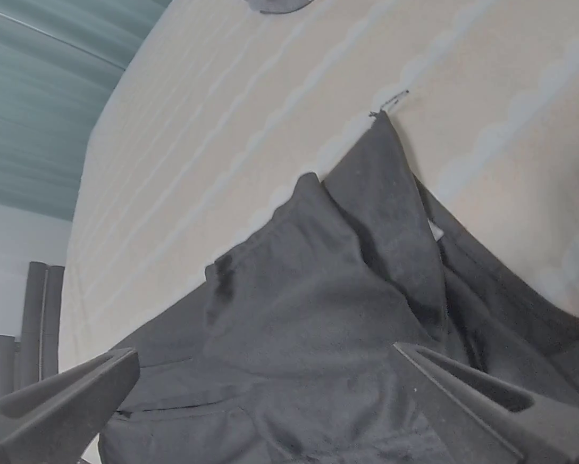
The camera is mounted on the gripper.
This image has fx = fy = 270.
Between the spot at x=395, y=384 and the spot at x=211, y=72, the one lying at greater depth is the spot at x=211, y=72.
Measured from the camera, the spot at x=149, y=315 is 34 cm away.
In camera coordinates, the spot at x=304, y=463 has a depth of 15 cm.
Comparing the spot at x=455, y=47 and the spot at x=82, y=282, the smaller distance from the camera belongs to the spot at x=455, y=47.
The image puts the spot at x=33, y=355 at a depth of 137 cm.
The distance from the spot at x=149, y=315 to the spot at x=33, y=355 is 207 cm.
